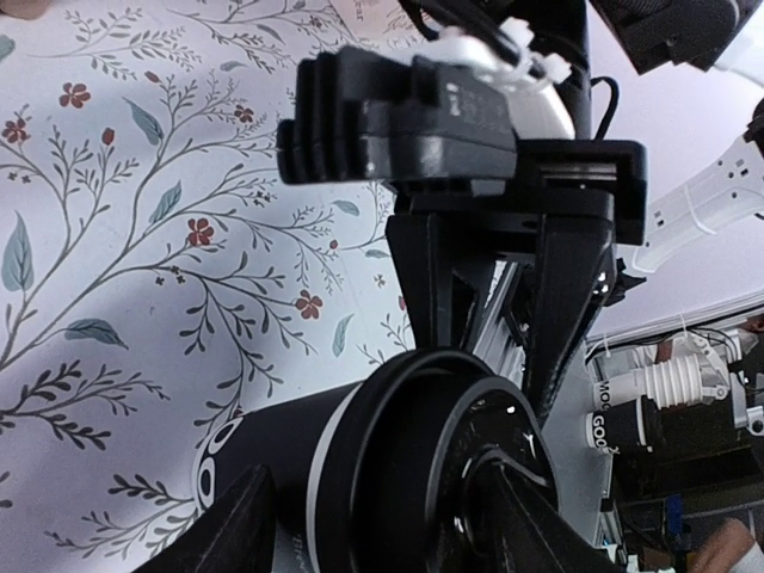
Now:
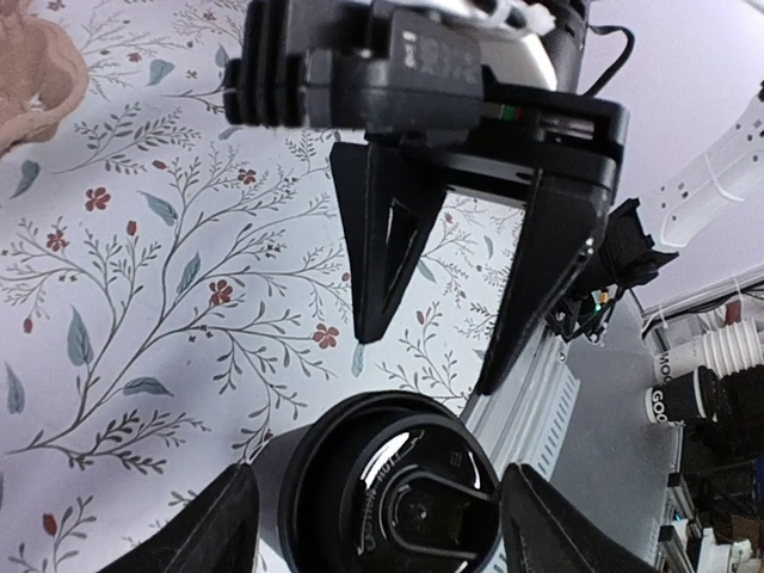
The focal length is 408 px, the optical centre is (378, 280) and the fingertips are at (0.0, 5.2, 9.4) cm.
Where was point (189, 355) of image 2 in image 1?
[153, 300]
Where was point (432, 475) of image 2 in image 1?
[504, 455]
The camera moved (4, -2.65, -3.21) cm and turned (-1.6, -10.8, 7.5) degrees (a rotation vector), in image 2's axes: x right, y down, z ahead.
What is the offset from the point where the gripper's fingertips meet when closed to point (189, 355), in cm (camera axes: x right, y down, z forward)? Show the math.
Match in image 1: (153, 300)
Lens distortion: large, but it has little effect on this depth
Corrected for the turn = (153, 300) rotated by (1.6, 10.8, -7.5) degrees = (248, 310)
Parallax in x = 248 - 189 = 59 px
Pixels from centre = 248 - 378 = -130 px
Depth = (focal length · move right - pixels from centre · move ahead) / parallax = (408 · 4 - (-130) · (-3.21)) / 59 = (1632 - 417.3) / 59 = 1214.7 / 59 = 20.6 cm
Right of the camera ≈ -10.5 cm
Down from the camera ≈ 4.1 cm
Offset = (right, down, depth) - fingertips = (-10.5, 4.1, 20.6) - (0.0, 5.2, 9.4) = (-10.5, -1.1, 11.2) cm
Is that point where the fingertips would close? no
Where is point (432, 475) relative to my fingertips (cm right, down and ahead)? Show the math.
Match in image 1: (504, 455)
Lens distortion: large, but it has little effect on this depth
Corrected for the turn = (504, 455) rotated by (1.6, 10.8, -7.5) degrees = (616, 432)
Parallax in x = 616 - 432 = 184 px
Pixels from centre = 616 - 378 = 238 px
Depth = (focal length · move right - pixels from centre · move ahead) / parallax = (408 · 4 - 238 · (-3.21)) / 184 = (1632 - (-763.98)) / 184 = 2395.98 / 184 = 13.0 cm
Right of the camera ≈ 1.9 cm
Down from the camera ≈ 6.8 cm
Offset = (right, down, depth) - fingertips = (1.9, 6.8, 13.0) - (0.0, 5.2, 9.4) = (1.9, 1.6, 3.6) cm
Is that point where the fingertips would close? no
